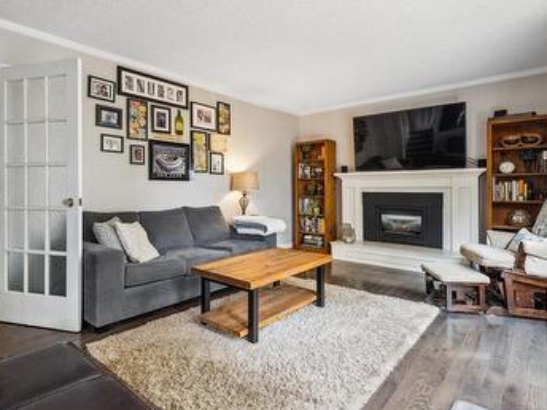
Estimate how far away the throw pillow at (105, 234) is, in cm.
278.8
